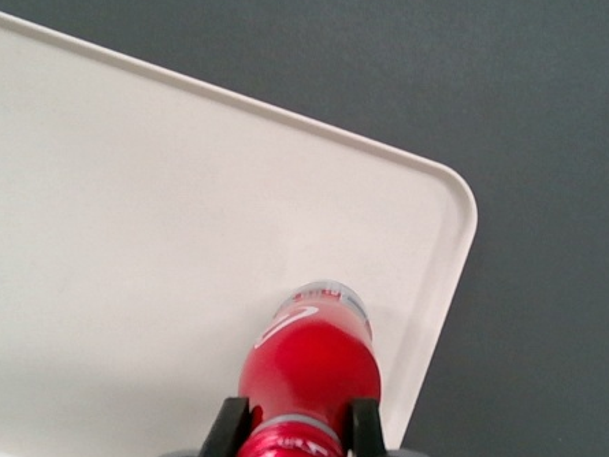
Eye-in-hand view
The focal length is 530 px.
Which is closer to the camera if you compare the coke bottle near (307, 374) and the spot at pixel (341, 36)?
the coke bottle near (307, 374)
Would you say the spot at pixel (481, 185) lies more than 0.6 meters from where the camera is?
no
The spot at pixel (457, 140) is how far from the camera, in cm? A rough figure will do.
33 centimeters
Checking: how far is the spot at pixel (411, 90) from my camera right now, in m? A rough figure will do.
0.33 meters
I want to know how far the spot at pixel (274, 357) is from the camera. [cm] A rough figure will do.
17 centimeters
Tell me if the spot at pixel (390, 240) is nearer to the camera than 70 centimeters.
yes
